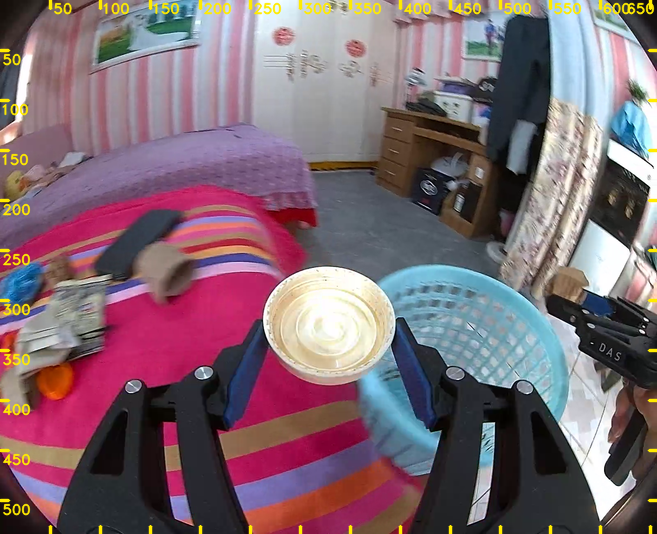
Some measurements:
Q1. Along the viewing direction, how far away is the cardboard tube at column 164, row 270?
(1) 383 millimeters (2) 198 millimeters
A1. (2) 198 millimeters

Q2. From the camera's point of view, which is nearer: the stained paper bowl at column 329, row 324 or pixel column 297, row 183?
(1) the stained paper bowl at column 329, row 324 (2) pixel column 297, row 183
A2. (1) the stained paper bowl at column 329, row 324

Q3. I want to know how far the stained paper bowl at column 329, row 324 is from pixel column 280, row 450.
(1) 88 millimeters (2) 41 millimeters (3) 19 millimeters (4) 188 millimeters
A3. (1) 88 millimeters

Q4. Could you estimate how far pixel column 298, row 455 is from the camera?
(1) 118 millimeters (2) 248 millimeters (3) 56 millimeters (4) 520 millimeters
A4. (1) 118 millimeters

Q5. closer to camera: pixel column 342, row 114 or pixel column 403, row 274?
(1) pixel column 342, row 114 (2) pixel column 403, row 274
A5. (2) pixel column 403, row 274

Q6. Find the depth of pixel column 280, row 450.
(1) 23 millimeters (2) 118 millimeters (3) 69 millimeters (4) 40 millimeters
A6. (2) 118 millimeters

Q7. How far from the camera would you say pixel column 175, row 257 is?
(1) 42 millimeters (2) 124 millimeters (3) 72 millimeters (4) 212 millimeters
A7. (4) 212 millimeters

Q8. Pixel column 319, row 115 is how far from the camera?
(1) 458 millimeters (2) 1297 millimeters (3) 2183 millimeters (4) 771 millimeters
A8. (3) 2183 millimeters

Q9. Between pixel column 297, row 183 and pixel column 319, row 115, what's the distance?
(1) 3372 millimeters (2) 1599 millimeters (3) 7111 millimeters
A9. (2) 1599 millimeters

